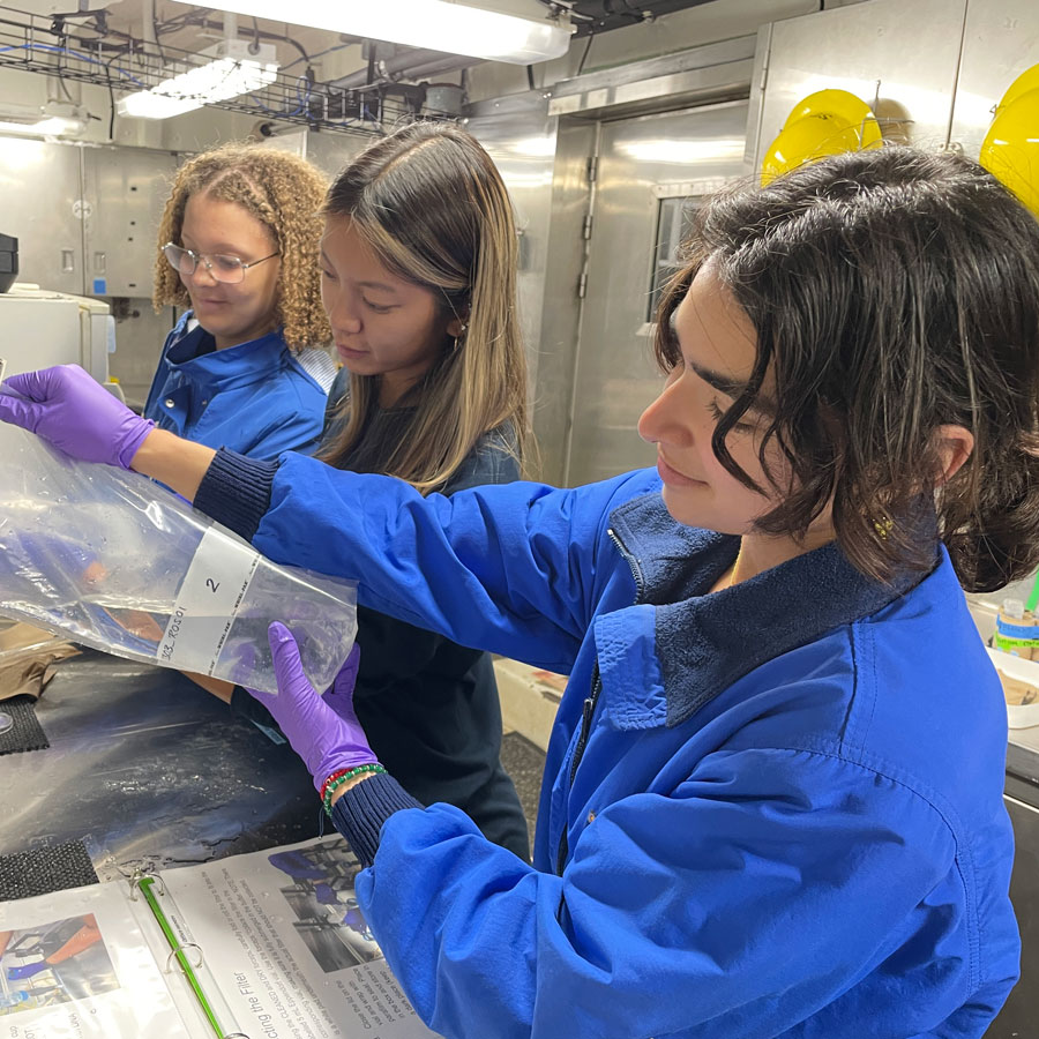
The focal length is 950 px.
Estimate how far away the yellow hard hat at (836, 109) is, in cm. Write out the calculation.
Edges: (790, 113), (881, 139)
True size: about 22.3 cm
Apparent size = sqrt((881 - 790)^2 + (139 - 113)^2) = 95 px
Depth = focal length * true size / apparent size = 950 * 22.3 / 95 = 223.0 cm
